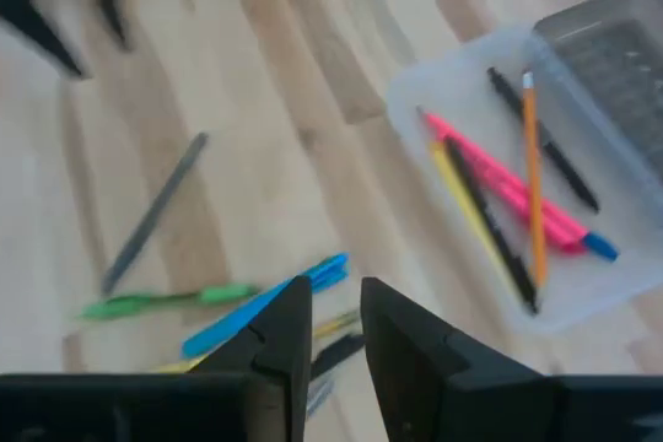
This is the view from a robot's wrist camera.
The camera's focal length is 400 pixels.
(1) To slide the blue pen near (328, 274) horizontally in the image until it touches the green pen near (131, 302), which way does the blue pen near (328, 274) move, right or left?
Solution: left
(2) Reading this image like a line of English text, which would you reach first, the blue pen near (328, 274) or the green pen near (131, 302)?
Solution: the green pen
